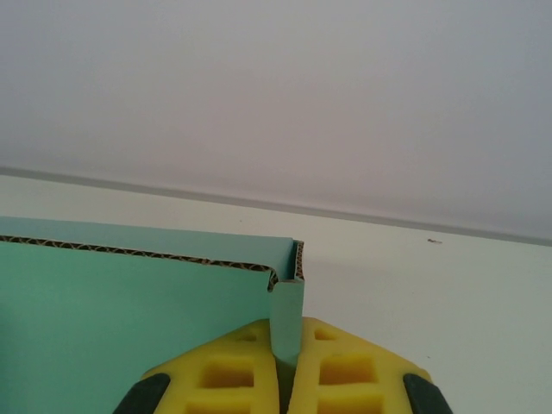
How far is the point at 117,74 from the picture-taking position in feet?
1.624

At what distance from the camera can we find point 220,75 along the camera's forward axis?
46.5 centimetres

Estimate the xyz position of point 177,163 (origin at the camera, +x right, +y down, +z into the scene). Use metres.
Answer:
(-0.168, -0.072, 0.565)

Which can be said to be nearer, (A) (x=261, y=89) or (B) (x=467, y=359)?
(B) (x=467, y=359)

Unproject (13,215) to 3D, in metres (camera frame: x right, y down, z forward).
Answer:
(-0.361, 0.012, 0.456)

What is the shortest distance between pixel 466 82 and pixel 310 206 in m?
0.266

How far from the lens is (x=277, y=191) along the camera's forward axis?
1.778 ft

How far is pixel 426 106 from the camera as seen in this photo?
436 mm

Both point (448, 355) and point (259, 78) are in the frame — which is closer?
point (448, 355)

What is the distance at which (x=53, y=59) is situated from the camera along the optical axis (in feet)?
1.645

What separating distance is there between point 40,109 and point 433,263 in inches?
25.67

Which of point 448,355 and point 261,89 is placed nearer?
point 448,355

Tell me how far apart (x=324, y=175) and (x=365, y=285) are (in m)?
0.197

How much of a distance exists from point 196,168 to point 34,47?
0.962 feet

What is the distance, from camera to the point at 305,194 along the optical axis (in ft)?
1.779

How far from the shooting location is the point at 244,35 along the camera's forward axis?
0.428 meters

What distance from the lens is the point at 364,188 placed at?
524mm

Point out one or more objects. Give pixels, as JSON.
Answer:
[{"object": "card", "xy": [129, 320]}]
